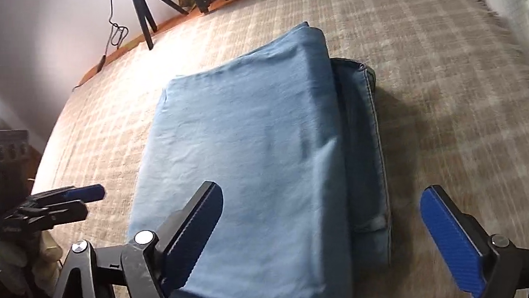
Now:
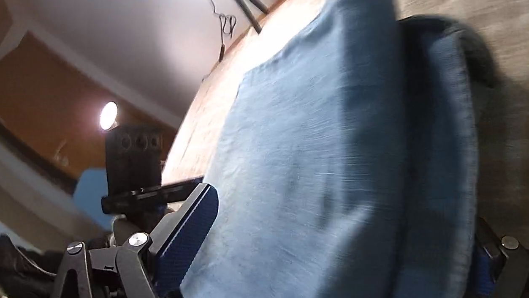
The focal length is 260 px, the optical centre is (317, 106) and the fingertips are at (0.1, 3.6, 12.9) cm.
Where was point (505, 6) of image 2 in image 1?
[376, 56]
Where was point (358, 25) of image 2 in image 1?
[317, 57]
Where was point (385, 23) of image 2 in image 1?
[328, 59]
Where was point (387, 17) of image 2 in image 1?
[327, 56]
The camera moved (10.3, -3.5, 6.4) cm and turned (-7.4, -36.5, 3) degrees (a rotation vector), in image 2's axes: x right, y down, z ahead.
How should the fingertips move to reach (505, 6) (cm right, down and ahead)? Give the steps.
Same point in image 1: (376, 56)
Lens distortion: too large to triangulate
Depth by eye ~ 12.2 cm
Right of the camera ~ 11.8 cm
Down from the camera ~ -6.2 cm
From the fingertips = (right, down, depth) - fingertips = (11.8, -6.2, 12.2) - (0.1, 3.6, 12.9) = (11.7, -9.8, -0.7) cm
Between the fingers? no
